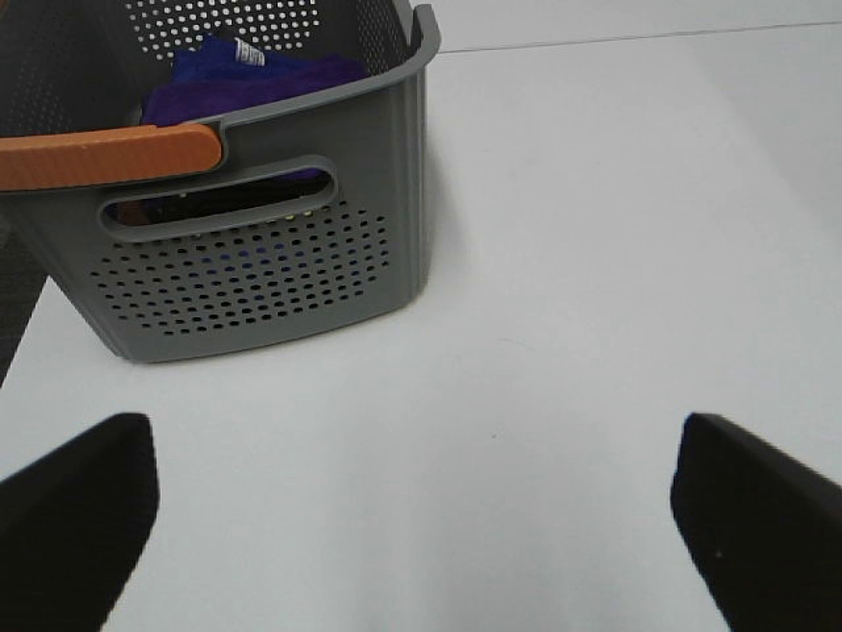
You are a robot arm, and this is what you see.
<question>The grey perforated basket at (x=263, y=263) sits on which side of the fingers, left or right? Don't guess: give "can't see it" if it isn't shown.</question>
<answer>left</answer>
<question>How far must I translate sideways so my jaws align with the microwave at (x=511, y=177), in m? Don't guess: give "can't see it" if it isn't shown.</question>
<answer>can't see it</answer>
